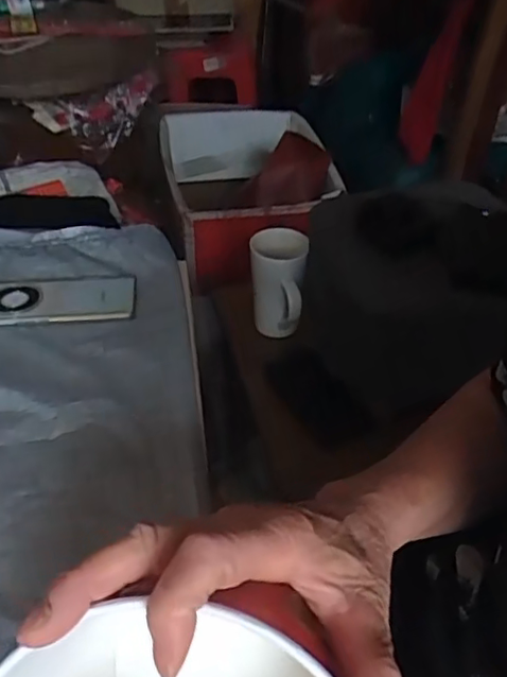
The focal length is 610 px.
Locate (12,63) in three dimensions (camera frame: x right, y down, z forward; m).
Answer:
(-0.537, -0.612, 1.396)

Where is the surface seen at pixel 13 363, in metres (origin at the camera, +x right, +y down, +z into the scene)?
(-0.230, 0.024, 0.591)

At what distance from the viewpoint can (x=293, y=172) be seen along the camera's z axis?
5.045 feet

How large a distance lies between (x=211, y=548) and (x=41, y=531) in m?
0.291

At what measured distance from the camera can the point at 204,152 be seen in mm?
1725

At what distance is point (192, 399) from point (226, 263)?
82.4 centimetres

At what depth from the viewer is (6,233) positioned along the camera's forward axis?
825 mm

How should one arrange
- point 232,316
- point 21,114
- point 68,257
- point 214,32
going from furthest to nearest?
1. point 214,32
2. point 21,114
3. point 232,316
4. point 68,257

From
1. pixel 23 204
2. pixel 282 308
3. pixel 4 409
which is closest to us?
pixel 4 409

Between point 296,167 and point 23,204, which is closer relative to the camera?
point 23,204

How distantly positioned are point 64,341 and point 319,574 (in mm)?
437

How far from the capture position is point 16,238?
2.619 ft

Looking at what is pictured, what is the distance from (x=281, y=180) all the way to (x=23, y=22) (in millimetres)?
676

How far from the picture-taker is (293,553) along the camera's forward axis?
24.3cm

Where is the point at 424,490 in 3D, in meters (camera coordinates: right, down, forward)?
(0.097, 0.086, 0.342)

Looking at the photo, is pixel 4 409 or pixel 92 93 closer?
pixel 4 409

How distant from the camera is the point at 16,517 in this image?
0.468 meters

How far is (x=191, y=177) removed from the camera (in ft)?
5.611

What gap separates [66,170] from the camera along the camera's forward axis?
3.922 ft

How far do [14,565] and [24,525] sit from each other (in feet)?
0.109

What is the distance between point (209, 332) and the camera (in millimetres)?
1226

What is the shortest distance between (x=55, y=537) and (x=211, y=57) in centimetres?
225.4

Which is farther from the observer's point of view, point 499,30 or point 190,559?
point 499,30
